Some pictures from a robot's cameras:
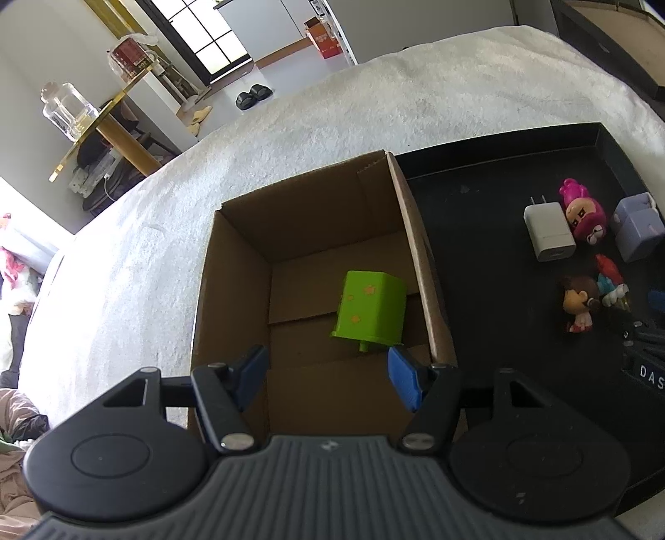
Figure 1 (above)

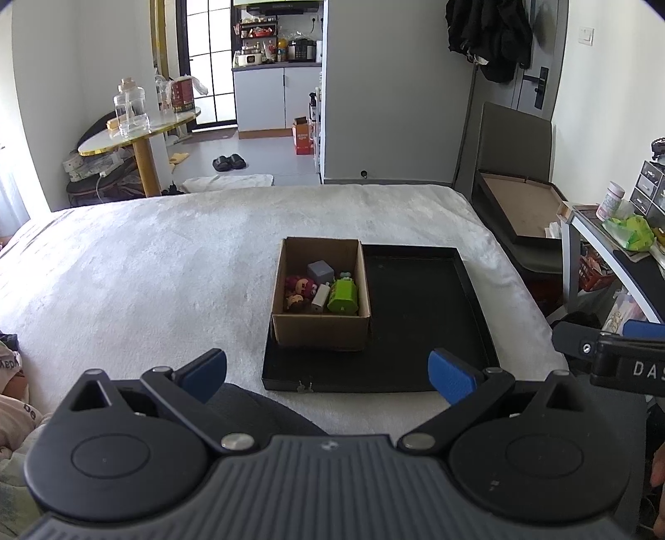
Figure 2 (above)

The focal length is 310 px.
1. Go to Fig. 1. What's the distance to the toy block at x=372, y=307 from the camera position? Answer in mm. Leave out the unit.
200
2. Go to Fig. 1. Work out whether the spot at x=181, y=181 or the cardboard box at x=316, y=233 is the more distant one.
spot at x=181, y=181
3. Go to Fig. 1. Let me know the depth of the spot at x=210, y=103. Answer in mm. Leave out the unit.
2199
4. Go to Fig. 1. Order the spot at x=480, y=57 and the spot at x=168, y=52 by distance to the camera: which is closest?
spot at x=480, y=57
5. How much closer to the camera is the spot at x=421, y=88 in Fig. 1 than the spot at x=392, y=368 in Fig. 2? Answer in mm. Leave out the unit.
94
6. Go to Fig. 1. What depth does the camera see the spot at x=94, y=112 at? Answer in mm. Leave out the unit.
584
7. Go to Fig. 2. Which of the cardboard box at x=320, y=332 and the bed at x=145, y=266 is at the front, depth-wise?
cardboard box
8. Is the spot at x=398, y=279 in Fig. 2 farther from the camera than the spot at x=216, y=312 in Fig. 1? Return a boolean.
true
